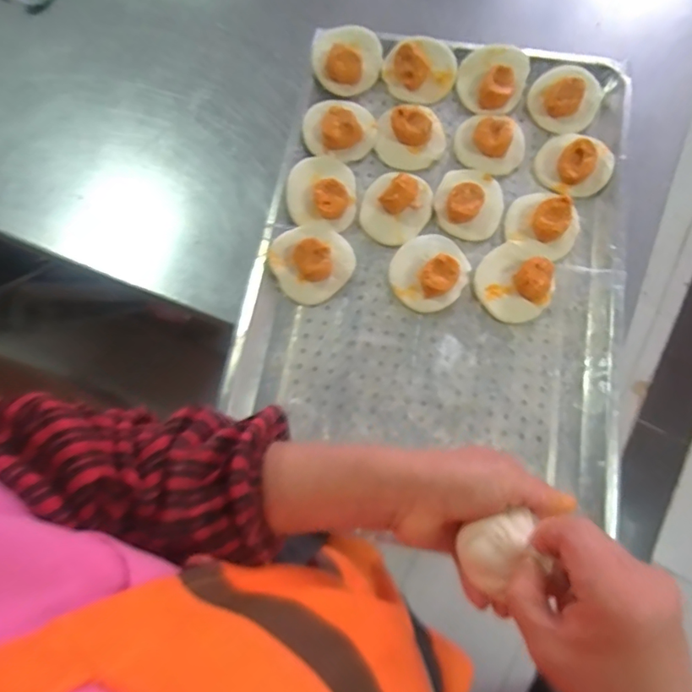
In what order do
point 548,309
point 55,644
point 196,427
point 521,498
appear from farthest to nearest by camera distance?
point 548,309
point 196,427
point 521,498
point 55,644

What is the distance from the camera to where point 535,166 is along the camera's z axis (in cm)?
55.4

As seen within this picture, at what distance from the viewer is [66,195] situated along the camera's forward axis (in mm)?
588

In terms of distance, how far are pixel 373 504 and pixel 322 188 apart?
0.38 meters

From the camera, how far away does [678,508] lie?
1.06 meters

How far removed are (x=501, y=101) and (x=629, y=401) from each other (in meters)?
0.79

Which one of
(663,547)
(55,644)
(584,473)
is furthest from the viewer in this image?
(663,547)

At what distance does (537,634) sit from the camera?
0.683ft

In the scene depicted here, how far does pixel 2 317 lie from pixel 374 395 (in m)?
1.09

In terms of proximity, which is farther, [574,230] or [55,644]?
[574,230]

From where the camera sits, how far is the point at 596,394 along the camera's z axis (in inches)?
18.27

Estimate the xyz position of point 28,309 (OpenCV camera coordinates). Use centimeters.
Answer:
(-68.1, -7.7, 109.1)

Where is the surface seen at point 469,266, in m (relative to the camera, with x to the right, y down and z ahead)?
(0.134, -0.085, 0.522)

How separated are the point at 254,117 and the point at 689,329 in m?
1.12

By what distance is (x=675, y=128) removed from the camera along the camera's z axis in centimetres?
55.6

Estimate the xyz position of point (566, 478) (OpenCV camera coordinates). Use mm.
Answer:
(207, 125, 446)

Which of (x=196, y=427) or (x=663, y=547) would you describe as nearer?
(x=196, y=427)

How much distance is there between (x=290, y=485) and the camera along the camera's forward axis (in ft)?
0.90

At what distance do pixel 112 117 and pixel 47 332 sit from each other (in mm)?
677

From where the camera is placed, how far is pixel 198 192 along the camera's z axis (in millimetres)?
593

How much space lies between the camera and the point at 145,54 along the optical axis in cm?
66.1

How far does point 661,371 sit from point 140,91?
1.20 metres

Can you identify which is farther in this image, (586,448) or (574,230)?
(574,230)
